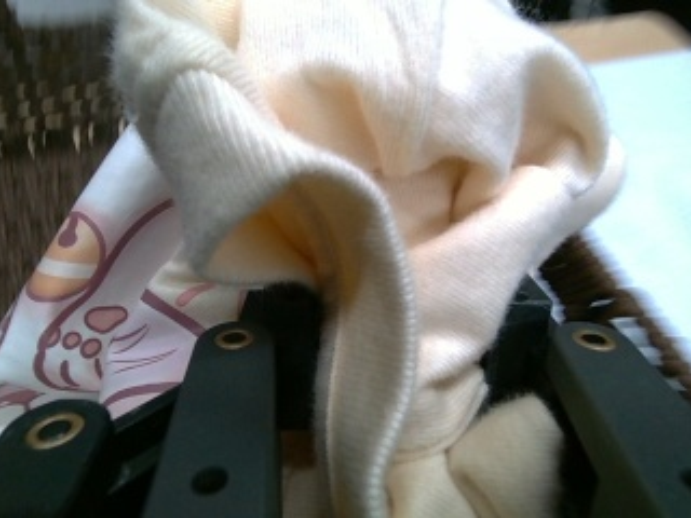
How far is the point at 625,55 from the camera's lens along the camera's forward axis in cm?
45.2

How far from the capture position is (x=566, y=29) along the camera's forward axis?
46.1 cm

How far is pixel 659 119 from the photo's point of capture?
0.40m

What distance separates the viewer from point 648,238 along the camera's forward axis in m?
0.33

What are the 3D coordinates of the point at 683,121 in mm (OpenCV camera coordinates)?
(291, -118, 406)

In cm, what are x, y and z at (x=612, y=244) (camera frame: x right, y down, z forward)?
(17.9, -0.9, 31.7)

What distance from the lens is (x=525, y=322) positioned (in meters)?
0.08

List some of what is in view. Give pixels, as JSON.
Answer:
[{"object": "mesh bag", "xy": [87, 307]}, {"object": "cream garment", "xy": [398, 216]}]

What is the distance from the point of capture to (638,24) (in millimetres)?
496

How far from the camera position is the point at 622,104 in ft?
1.32

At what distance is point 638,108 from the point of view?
1.325 ft

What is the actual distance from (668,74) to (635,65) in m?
0.03
